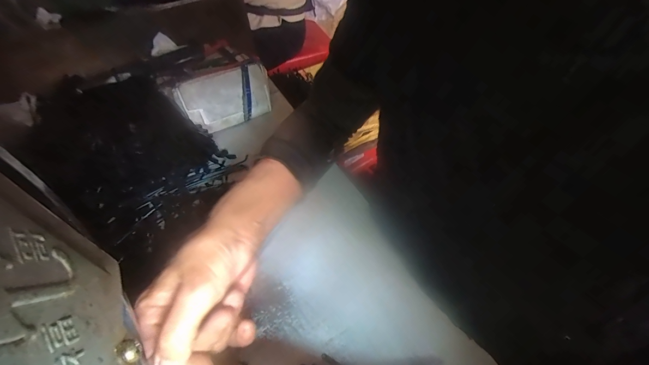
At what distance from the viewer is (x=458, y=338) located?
259mm

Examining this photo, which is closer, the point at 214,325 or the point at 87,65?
the point at 214,325

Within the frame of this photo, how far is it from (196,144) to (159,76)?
0.467ft

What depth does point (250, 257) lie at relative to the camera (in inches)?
9.40

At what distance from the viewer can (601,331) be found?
151 millimetres

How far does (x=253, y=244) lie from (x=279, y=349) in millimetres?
94

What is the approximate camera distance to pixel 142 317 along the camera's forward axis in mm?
205

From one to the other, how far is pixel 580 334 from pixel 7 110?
649 millimetres

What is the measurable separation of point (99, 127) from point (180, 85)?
0.334 feet

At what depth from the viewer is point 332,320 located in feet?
0.90

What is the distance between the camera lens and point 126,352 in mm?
125

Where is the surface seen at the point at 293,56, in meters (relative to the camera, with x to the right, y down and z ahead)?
(-0.106, -0.426, 1.036)

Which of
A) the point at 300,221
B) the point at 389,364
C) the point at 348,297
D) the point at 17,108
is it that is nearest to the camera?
the point at 389,364

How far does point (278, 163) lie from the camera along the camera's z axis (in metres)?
0.30

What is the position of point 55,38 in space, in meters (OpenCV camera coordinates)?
(-0.392, -0.210, 0.446)

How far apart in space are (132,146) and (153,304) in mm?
210

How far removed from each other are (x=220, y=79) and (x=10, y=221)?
353 mm

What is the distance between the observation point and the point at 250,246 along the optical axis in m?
0.24

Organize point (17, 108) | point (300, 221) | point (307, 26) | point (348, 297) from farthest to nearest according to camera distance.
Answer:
point (307, 26) > point (17, 108) > point (300, 221) > point (348, 297)

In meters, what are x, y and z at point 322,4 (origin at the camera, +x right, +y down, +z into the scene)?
(-0.011, -0.803, 1.380)

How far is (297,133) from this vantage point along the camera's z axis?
0.33 metres

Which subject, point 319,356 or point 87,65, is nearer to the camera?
point 319,356

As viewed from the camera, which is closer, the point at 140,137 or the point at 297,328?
the point at 297,328
